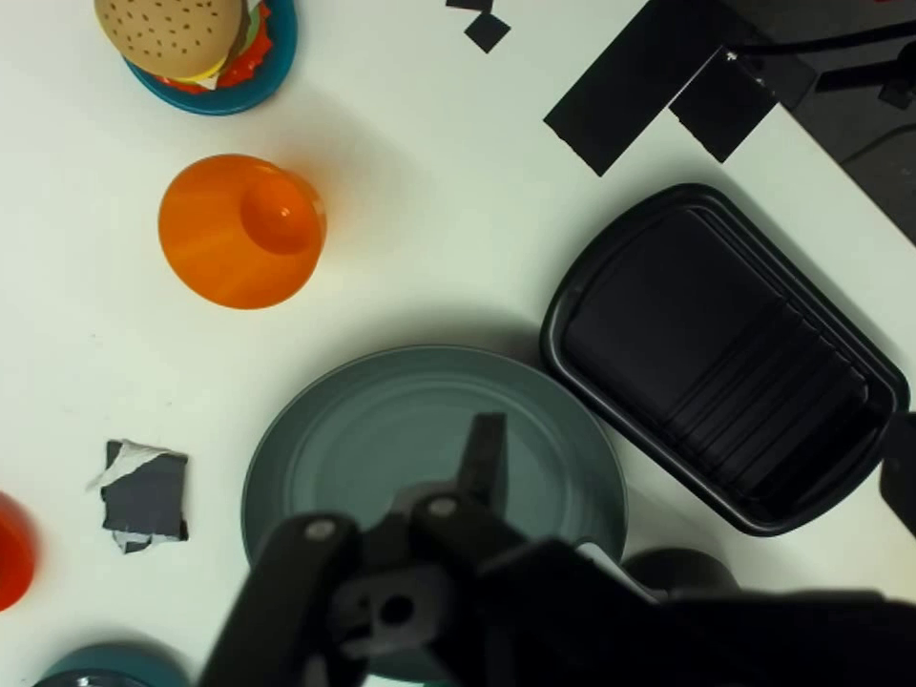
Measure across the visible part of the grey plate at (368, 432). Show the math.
True size ~ 22.7 cm
Opposite edges: (256, 452), (613, 453)
Apparent size = sqrt((613 - 256)**2 + (453 - 452)**2) = 357 px
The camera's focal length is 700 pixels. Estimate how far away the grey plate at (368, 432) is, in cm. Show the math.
Depth = focal length * true size / apparent size = 700 * 22.7 / 357 = 44.5 cm
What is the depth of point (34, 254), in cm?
42.5
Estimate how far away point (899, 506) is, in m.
0.15
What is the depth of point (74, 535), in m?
0.48
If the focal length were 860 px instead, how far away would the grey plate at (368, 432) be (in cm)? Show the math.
Depth = focal length * true size / apparent size = 860 * 22.7 / 357 = 54.7 cm
